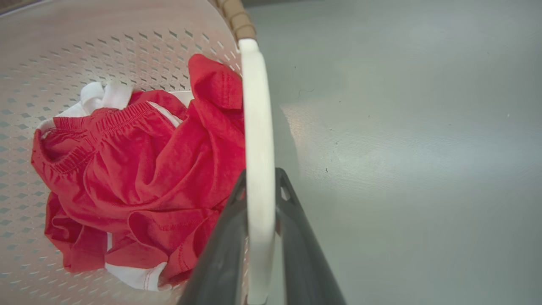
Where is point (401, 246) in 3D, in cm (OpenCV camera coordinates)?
(13.4, 7.9, 21.3)

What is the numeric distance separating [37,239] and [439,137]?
1.440 ft

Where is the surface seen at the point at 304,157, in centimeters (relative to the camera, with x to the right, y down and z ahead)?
(3.6, -1.4, 22.9)

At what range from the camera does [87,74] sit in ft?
0.66

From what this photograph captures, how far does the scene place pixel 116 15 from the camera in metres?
0.14

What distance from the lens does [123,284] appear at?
0.663 ft

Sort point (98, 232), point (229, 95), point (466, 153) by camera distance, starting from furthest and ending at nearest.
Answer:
point (98, 232) → point (466, 153) → point (229, 95)

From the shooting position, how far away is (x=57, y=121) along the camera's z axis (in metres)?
0.22

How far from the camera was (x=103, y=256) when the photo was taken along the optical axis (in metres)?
0.22

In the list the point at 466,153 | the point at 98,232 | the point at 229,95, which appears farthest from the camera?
the point at 98,232

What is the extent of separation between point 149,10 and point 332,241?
251 millimetres

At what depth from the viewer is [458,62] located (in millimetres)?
201

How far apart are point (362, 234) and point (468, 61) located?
0.20m

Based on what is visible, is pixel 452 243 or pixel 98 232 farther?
pixel 98 232

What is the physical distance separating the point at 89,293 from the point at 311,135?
270 millimetres

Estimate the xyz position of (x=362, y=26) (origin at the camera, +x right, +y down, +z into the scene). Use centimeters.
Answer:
(9.6, -15.2, 21.7)

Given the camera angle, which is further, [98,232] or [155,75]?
[98,232]

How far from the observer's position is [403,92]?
0.21 metres

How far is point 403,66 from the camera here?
0.21 m

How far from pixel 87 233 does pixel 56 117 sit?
132mm

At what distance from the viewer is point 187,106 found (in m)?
0.23

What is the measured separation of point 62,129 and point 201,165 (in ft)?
0.58

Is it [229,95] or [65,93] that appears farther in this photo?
[65,93]
